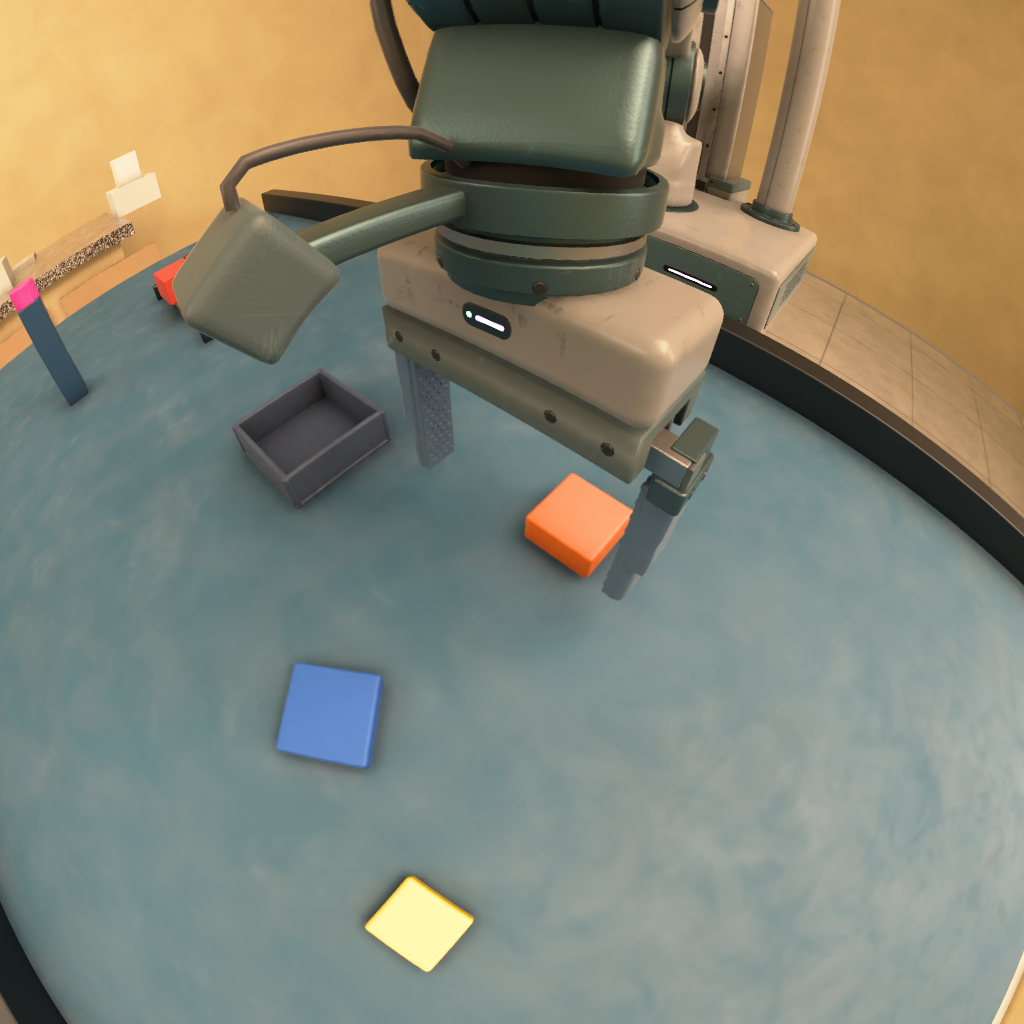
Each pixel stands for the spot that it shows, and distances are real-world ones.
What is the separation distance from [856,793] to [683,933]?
119 millimetres

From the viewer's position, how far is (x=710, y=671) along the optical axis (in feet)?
0.725

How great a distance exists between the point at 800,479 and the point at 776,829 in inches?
9.55

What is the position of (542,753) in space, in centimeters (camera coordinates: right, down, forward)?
(1.4, 11.1, 19.7)

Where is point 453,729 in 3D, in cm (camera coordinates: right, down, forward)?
(-2.7, 10.1, 20.2)

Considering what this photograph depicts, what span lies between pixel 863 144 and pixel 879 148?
0.403 feet

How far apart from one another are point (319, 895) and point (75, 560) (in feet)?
0.942

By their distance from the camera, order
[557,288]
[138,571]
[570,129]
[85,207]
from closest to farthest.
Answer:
[570,129], [557,288], [138,571], [85,207]

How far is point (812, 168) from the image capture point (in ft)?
7.594

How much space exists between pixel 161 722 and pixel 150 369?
1.243 ft

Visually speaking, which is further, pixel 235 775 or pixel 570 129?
pixel 235 775

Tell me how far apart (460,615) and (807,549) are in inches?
8.88

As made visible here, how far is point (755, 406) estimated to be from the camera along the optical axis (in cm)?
35.5

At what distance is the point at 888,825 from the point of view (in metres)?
0.158

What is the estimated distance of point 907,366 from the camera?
2.157 meters

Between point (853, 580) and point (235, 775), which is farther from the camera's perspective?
point (853, 580)

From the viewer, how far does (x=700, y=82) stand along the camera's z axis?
12.84 inches

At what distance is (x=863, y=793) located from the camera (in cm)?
17.2

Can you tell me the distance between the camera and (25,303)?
247mm

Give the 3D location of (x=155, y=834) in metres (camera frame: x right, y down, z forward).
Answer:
(-0.180, 0.163, 0.149)

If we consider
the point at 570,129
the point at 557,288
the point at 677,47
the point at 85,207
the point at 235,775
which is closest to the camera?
the point at 570,129

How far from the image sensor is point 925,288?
7.399ft
